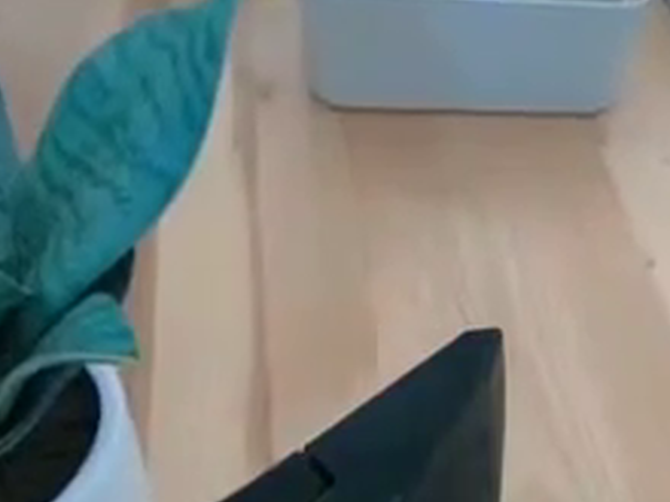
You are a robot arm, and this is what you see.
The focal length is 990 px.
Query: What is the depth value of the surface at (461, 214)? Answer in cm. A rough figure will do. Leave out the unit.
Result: 50
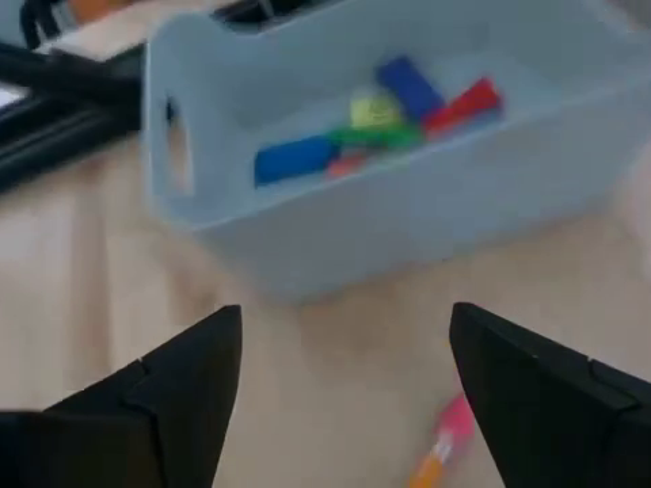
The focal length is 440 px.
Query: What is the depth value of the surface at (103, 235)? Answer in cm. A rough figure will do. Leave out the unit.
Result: 25
